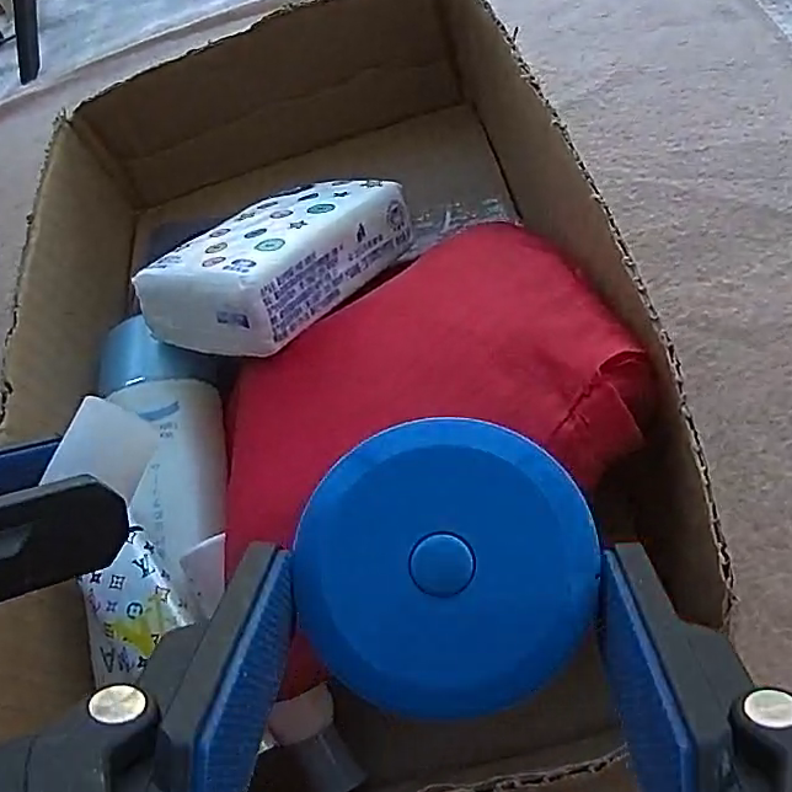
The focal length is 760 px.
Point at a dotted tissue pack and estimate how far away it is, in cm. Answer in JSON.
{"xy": [278, 276], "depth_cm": 19.6}
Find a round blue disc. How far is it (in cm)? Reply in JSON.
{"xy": [450, 568], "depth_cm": 11.5}
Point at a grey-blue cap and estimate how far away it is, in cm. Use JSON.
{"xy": [148, 354], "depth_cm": 22.6}
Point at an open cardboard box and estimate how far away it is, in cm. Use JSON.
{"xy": [25, 299], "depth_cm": 21.7}
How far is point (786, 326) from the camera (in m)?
0.226
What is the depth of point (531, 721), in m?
0.178
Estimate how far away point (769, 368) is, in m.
0.220
